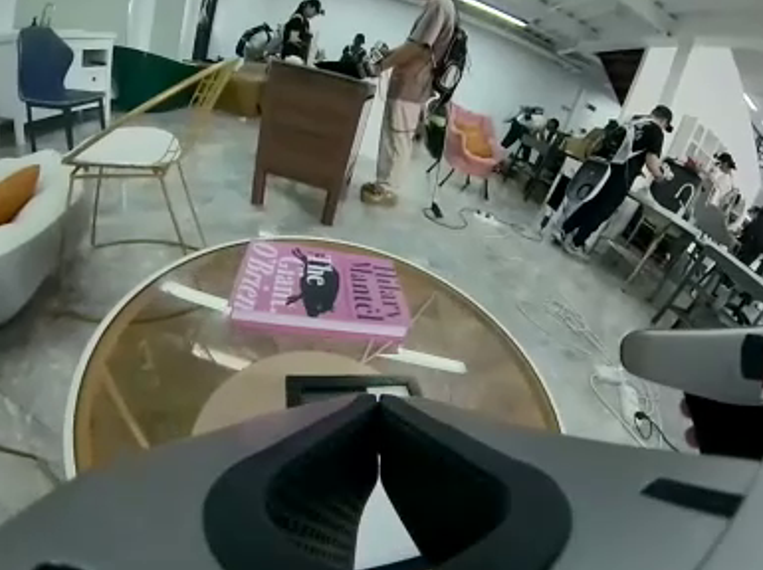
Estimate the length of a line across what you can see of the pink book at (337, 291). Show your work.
Physical size ≈ 23.2 cm
Opposite edges: (236, 282), (402, 298)
Apparent size = √((402 - 236)² + (298 - 282)²) = 167 px
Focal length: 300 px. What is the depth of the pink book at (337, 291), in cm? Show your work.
Distance = focal length · physical size / apparent size = 300 · 23.2 / 167 = 41.7 cm
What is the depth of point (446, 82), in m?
1.658
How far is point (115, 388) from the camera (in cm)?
24.4
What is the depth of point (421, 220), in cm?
203.6
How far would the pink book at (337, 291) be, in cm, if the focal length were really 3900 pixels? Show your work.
Distance = focal length · physical size / apparent size = 3900 · 23.2 / 167 = 541.8 cm
